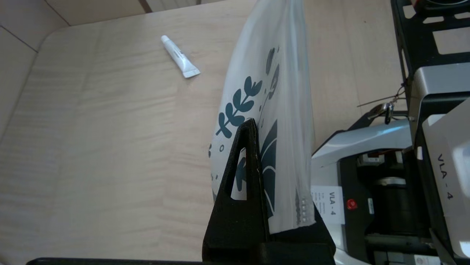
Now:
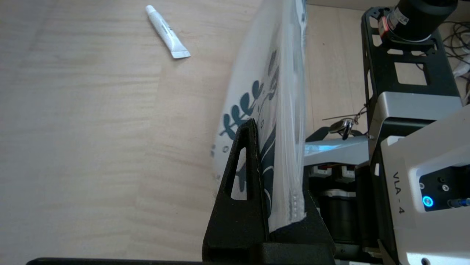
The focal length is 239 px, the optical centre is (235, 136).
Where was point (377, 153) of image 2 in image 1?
[419, 135]
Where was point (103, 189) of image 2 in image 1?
[139, 193]
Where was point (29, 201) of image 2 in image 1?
[91, 206]
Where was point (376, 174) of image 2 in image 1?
[420, 158]
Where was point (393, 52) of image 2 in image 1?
[431, 21]
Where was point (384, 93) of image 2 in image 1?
[421, 69]
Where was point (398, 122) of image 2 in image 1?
[441, 99]
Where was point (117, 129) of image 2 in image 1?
[146, 144]
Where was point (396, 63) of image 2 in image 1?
[434, 32]
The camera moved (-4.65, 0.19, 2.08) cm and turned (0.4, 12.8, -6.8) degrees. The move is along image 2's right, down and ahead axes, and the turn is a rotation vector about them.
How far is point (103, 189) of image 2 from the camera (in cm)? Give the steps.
Match in image 1: (139, 193)
Lens distortion: small
Corrected for the turn = (139, 193) rotated by (-0.4, -12.8, 6.8) degrees = (62, 186)
Shift in x = 62 − 103 = -41 px
Pixels from centre = 62 − 235 = -173 px
Depth = (focal length × move right − pixels from centre × move ahead) ÷ shift = (239 × (-4.65) − (-173) × 2.08) ÷ (-41) = (-1111.35 − (-359.84)) ÷ (-41) = -751.51 ÷ (-41) = 18.3 cm
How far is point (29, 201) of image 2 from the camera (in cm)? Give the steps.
Match in image 1: (91, 206)
Lens distortion: small
Corrected for the turn = (91, 206) rotated by (-0.4, -12.8, 6.8) degrees = (-5, 197)
Shift in x = -5 − 29 = -34 px
Pixels from centre = -5 − 235 = -240 px
Depth = (focal length × move right − pixels from centre × move ahead) ÷ shift = (239 × (-4.65) − (-240) × 2.08) ÷ (-34) = (-1111.35 − (-499.2)) ÷ (-34) = -612.15 ÷ (-34) = 18.0 cm
